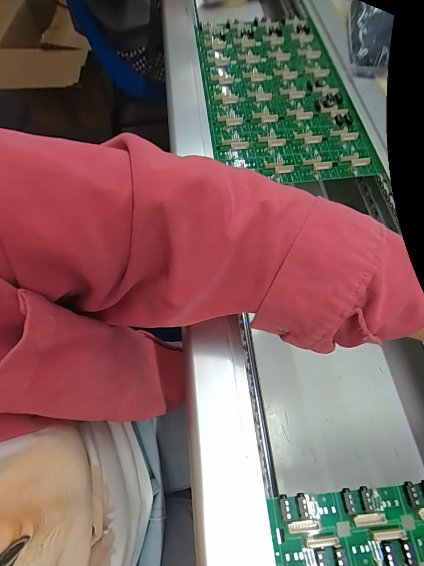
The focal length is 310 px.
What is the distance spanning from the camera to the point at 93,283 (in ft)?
0.530

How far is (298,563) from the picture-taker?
0.196 metres

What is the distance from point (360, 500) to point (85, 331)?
21.2 cm

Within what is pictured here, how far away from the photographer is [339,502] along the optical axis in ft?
0.684

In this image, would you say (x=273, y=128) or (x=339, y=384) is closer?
(x=339, y=384)

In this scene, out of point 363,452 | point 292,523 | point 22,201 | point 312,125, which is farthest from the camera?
point 312,125

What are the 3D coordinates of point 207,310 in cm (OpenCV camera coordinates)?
(-0.3, 1.7, 19.3)

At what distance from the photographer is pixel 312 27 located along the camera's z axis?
485 mm

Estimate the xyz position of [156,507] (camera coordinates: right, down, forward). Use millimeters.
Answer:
(-58, 238, 329)

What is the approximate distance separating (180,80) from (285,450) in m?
0.764

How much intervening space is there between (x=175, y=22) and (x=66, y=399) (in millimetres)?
626

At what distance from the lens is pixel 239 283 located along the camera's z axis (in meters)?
0.182

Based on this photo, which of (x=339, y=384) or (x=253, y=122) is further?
(x=253, y=122)

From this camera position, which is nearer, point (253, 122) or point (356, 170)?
point (356, 170)

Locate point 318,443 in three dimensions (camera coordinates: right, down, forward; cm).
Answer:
(11.0, 16.7, 32.2)

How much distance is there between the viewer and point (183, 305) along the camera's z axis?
18.6cm

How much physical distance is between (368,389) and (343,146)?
27.8cm

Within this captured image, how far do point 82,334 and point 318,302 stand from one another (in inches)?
5.34

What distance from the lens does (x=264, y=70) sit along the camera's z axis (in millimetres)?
435

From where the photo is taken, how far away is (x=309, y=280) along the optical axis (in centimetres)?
17.2

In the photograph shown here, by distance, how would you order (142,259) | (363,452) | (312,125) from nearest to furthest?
(142,259) < (363,452) < (312,125)

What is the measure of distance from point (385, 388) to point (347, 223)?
0.253 m

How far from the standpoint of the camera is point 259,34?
0.476m
